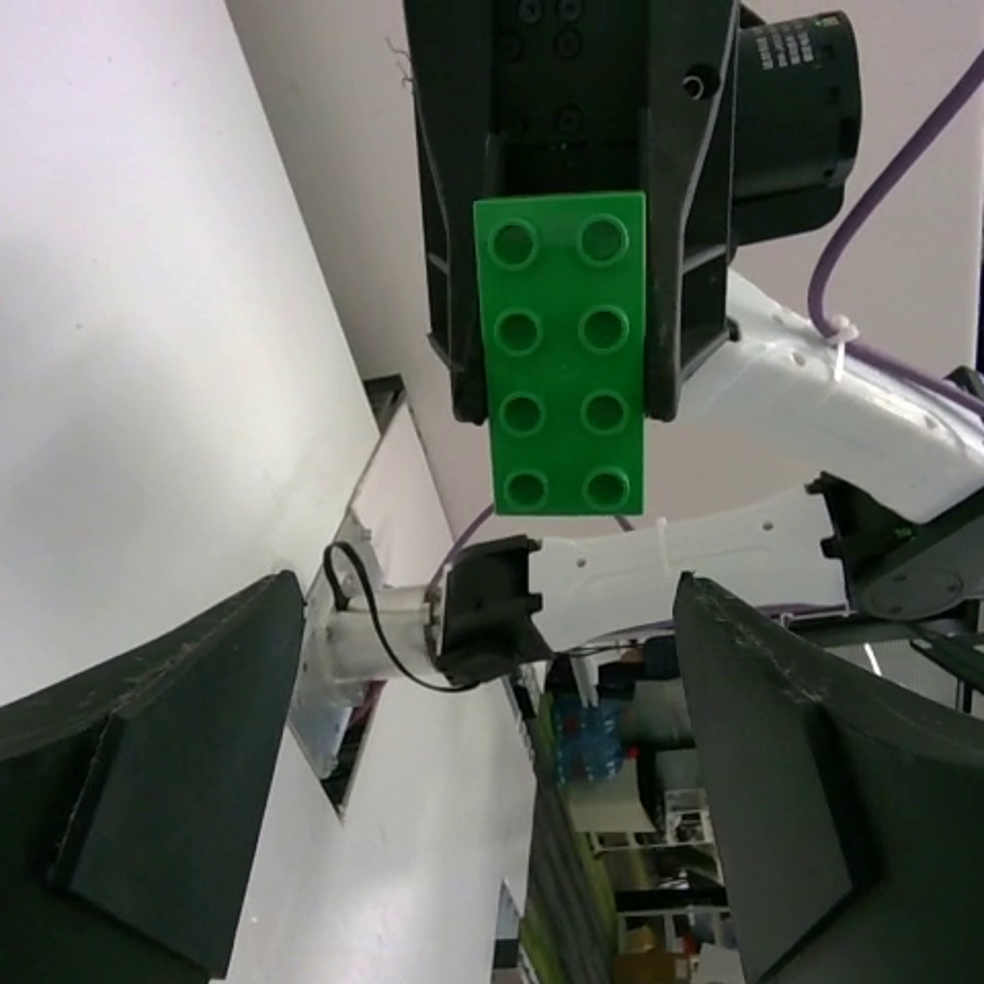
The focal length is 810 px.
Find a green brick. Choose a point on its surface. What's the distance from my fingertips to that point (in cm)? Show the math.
Where the fingertips would meet: at (484, 593), depth ≈ 14.9 cm
Green brick: at (560, 257), depth ≈ 14.8 cm
Ahead = object depth − fingertip depth = 14.8 − 14.9 = -0.1 cm
Right of the fingertips ≈ 1.4 cm
Down from the fingertips ≈ -6.2 cm
Total distance = √(ahead² + right² + down²) = √((-0.1)² + 1.4² + (-6.2)²) = 6.4 cm
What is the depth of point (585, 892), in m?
5.036
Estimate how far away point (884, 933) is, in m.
0.069
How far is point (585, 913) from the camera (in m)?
4.945
